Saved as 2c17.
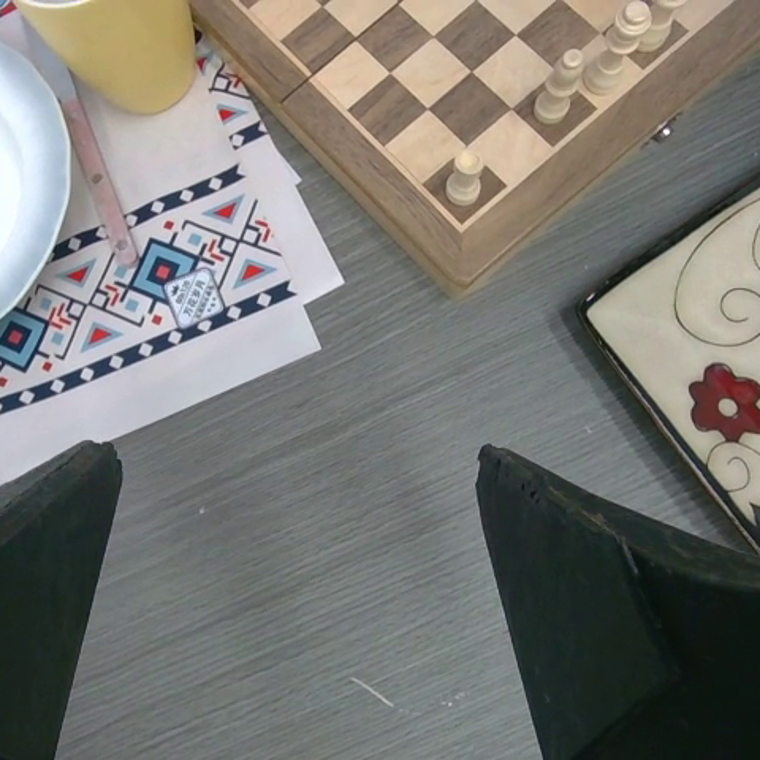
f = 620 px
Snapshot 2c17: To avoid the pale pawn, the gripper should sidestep left.
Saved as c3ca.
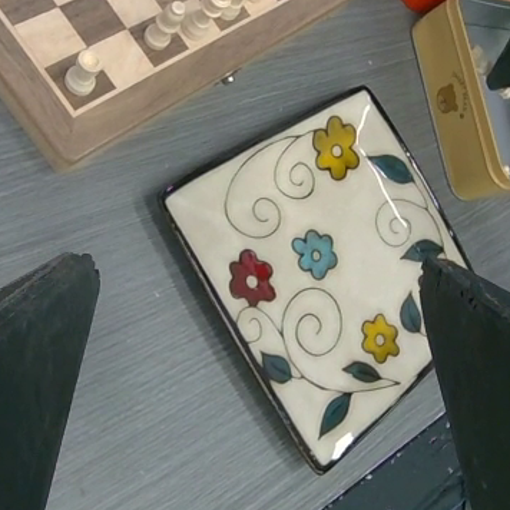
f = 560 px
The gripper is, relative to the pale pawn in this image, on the right.
